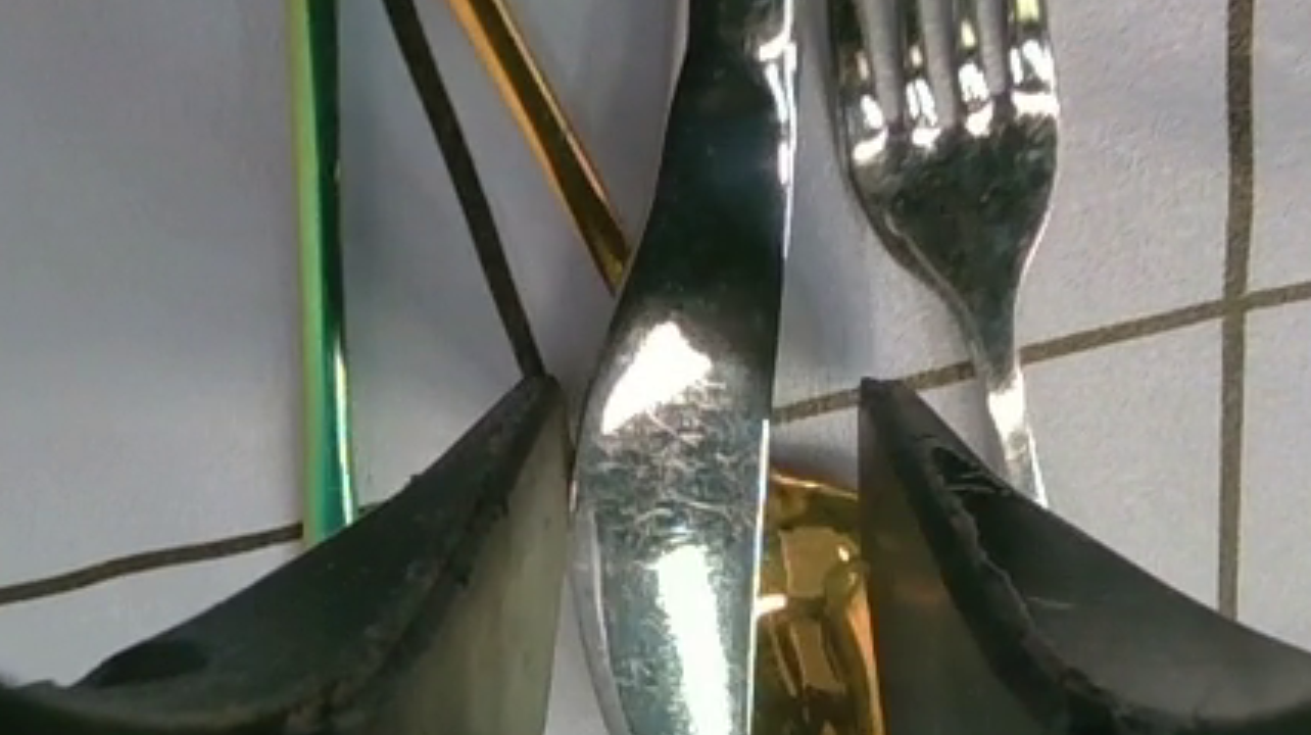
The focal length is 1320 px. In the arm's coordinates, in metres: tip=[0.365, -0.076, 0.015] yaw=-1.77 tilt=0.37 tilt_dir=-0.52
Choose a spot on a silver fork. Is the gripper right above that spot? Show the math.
Silver fork: pixel (951, 157)
Where the gripper would land: (712, 403)
Offset right in the image ≈ 0.026 m
Offset up in the image ≈ 0.029 m
Image right, in the arm's axes = (cos(yaw), sin(yaw)) = (cos(-1.77), sin(-1.77)) = (-0.198, -0.980)
Image up, in the arm's axes = (-sin(yaw), cos(yaw)) = (0.980, -0.198)
Move = offset right × image right + offset up × image up = 0.026 × (-0.198, -0.980) + 0.029 × (0.980, -0.198) = (0.023, -0.031) m
Goal = tip + move = (0.365, -0.076) + (0.023, -0.031) = (0.388, -0.107) m
Distance to move = √(0.023² + (-0.031)²) = 0.039 m
Lined up (within 0.02 m)? 0.039 ≥ 0.02, so no
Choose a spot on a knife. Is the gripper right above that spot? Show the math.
Knife: pixel (669, 427)
Where the gripper would land: (712, 403)
Offset right in the image ≈ -0.005 m
Offset up in the image ≈ 0.005 m
Image right, in the arm's axes = (cos(yaw), sin(yaw)) = (cos(-1.77), sin(-1.77)) = (-0.198, -0.980)
Image up, in the arm's axes = (-sin(yaw), cos(yaw)) = (0.980, -0.198)
Move = offset right × image right + offset up × image up = -0.005 × (-0.198, -0.980) + 0.005 × (0.980, -0.198) = (0.006, 0.004) m
Goal = tip + move = (0.365, -0.076) + (0.006, 0.004) = (0.371, -0.072) m
Distance to move = √(0.006² + 0.004²) = 0.007 m
Lined up (within 0.02 m)? 0.007 < 0.02, so yes
